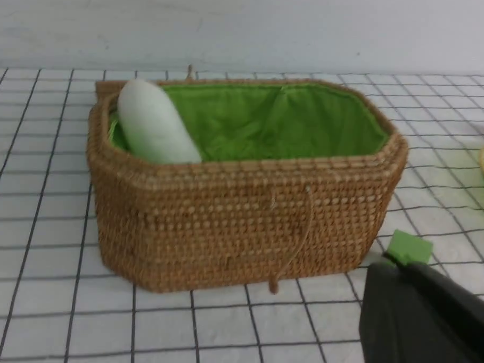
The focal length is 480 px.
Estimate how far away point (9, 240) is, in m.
0.46
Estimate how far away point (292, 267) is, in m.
0.43
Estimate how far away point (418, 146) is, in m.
0.64
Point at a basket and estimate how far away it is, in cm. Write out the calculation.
Pixel: (235, 222)
Endpoints: (93, 186), (395, 186)
Size in pixels = 395 - 93 = 302 px
True size ≈ 24.5 cm
Depth = focal length * true size / size in pixels = 480 * 24.5 / 302 = 38.9 cm
